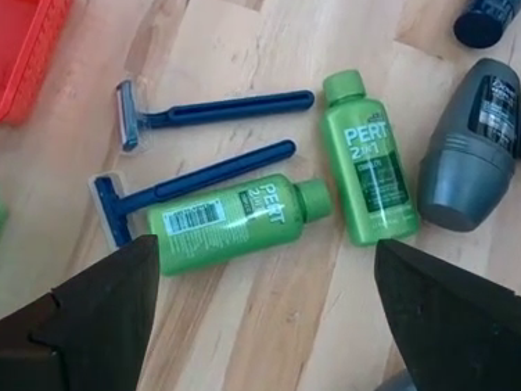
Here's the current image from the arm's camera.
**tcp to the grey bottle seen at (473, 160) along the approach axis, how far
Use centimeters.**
12.9

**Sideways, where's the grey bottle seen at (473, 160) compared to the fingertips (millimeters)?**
119 to the right

